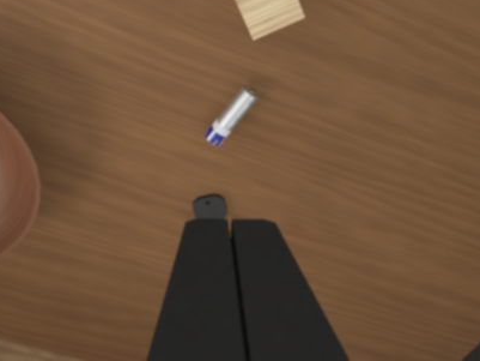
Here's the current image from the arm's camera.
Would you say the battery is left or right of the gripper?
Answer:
right
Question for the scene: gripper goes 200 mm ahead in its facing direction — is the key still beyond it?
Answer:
yes
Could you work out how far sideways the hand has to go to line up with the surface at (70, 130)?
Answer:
left: 88 mm
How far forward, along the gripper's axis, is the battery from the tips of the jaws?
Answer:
319 mm
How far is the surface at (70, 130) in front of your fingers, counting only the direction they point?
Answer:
330 mm
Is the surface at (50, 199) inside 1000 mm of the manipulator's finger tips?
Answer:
yes
